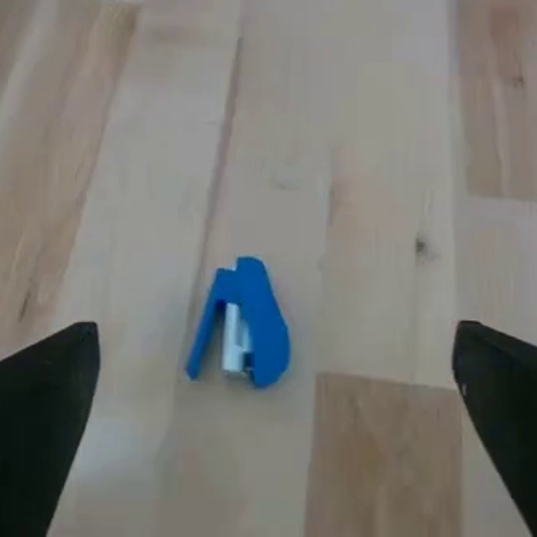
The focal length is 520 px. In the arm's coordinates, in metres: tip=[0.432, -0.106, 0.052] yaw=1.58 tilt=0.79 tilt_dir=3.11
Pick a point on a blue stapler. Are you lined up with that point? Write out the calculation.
Blue stapler: at (255, 335)
Where the gripper would land, going straight down: (262, 384)
Gap right in the image ≈ -0.002 m
Gap up in the image ≈ 0.014 m
Image right, in the arm's axes = (cos(yaw), sin(yaw)) = (cos(1.58), sin(1.58)) = (-0.009, 1.000)
Image up, in the arm's axes = (-sin(yaw), cos(yaw)) = (-1.000, -0.009)
Move = gap right × image right + gap up × image up = -0.002 × (-0.009, 1.000) + 0.014 × (-1.000, -0.009) = (-0.014, -0.002) m
Target = tip + move = (0.432, -0.106) + (-0.014, -0.002) = (0.418, -0.108) m
Length of the move = √((-0.014)² + (-0.002)²) = 0.014 m
Lined up (within 0.02 m)? 0.014 < 0.02, so yes
